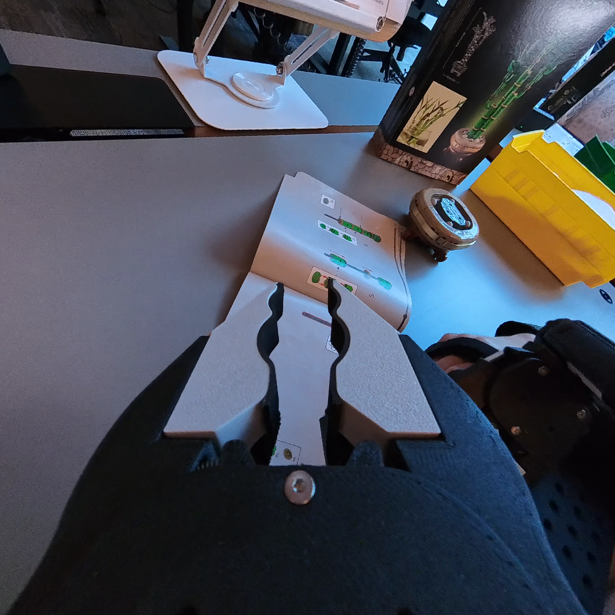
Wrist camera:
<question>Where along the depth axis is the spot at pixel column 239, row 463, counting from the camera in cm?</question>
<answer>5.7 cm.</answer>
<question>How far does the spot at pixel column 310, row 282 lie from the point of view of this shot in cm?</question>
<answer>25.9 cm.</answer>
<question>Any idea how far the spot at pixel column 420, row 235 is from the spot at pixel column 314, row 410 in cm?</question>
<answer>27.6 cm.</answer>
<question>Quick one: how much further out is the spot at pixel column 586, row 82 than the spot at pixel column 314, row 410 in cm?</question>
<answer>64.2 cm.</answer>
<question>Depth to the spot at pixel column 420, row 235, please. Answer in cm.</question>
<answer>35.6 cm.</answer>
<question>What's the straight distance from the spot at pixel column 414, row 310 over to the spot at pixel column 61, row 176 in cm?</question>
<answer>37.8 cm.</answer>
<question>How much distance separates the camera from the spot at pixel column 61, row 176 in cm?</question>
<answer>22.9 cm.</answer>
<question>Tell me how far into the scene the spot at pixel column 414, row 310 sits, measured from the camera. Answer in cm.</question>
<answer>31.5 cm.</answer>
